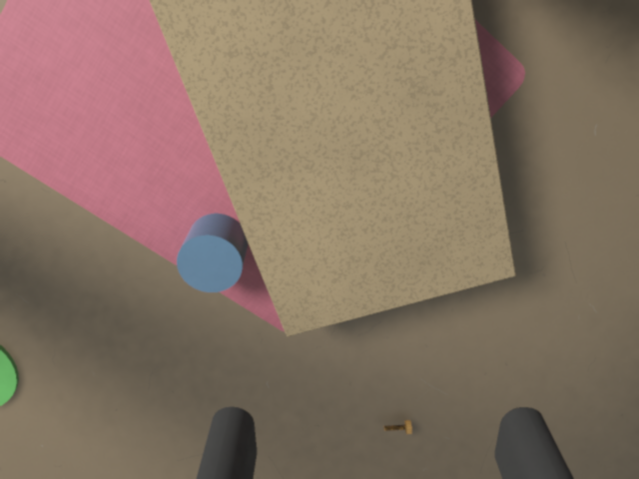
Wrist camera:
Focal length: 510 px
which nearer the bolt located at (400, 427) vs the box located at (348, 147): the box
the spot at pixel (321, 328) rearward offset from the spot at pixel (81, 82): 88 mm
viewer distance to the cylinder located at (213, 253): 343 mm
the spot at pixel (321, 328) to the bolt located at (400, 427) dist: 126 mm
